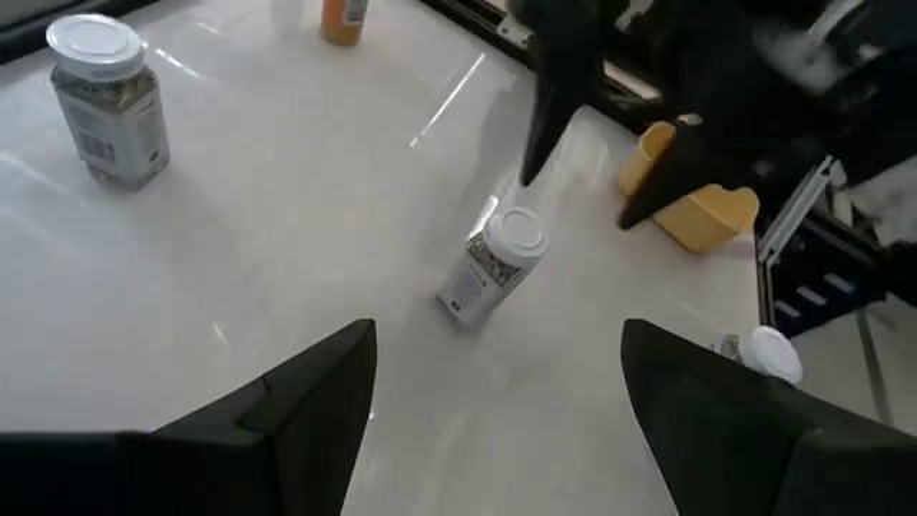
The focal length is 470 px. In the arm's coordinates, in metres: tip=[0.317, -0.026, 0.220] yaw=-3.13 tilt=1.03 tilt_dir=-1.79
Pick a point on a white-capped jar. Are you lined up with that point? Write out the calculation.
White-capped jar: pixel (106, 85)
Going straight down, the gripper lands at: (346, 504)
Error right in the image ≈ -0.189 m
Error up in the image ≈ 0.197 m
Image right, in the arm's axes = (cos(yaw), sin(yaw)) = (cos(-3.13), sin(-3.13)) = (-1.000, -0.012)
Image up, in the arm's axes = (-sin(yaw), cos(yaw)) = (0.012, -1.000)
Move = error right × image right + error up × image up = -0.189 × (-1.000, -0.012) + 0.197 × (0.012, -1.000) = (0.191, -0.195) m
New position = tip + move = (0.317, -0.026) + (0.191, -0.195) = (0.508, -0.221) m
Length of the move = √(0.191² + (-0.195)²) = 0.273 m
Lined up (within 0.02 m)? 0.273 ≥ 0.02, so no
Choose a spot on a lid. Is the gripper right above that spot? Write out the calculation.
Lid: pixel (96, 48)
Going straight down, the gripper lands at: (346, 504)
Error right in the image ≈ -0.194 m
Error up in the image ≈ 0.206 m
Image right, in the arm's axes = (cos(yaw), sin(yaw)) = (cos(-3.13), sin(-3.13)) = (-1.000, -0.012)
Image up, in the arm's axes = (-sin(yaw), cos(yaw)) = (0.012, -1.000)
Move = error right × image right + error up × image up = -0.194 × (-1.000, -0.012) + 0.206 × (0.012, -1.000) = (0.196, -0.204) m
New position = tip + move = (0.317, -0.026) + (0.196, -0.204) = (0.513, -0.230) m
Length of the move = √(0.196² + (-0.204)²) = 0.283 m
Lined up (within 0.02 m)? 0.283 ≥ 0.02, so no
